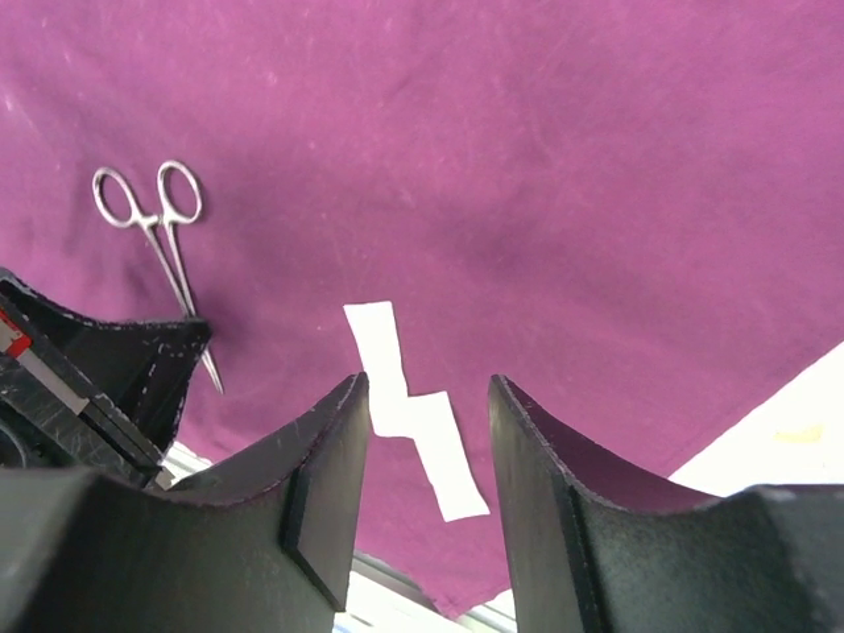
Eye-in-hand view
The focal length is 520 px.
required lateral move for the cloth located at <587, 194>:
right
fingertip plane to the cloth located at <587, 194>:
3 in
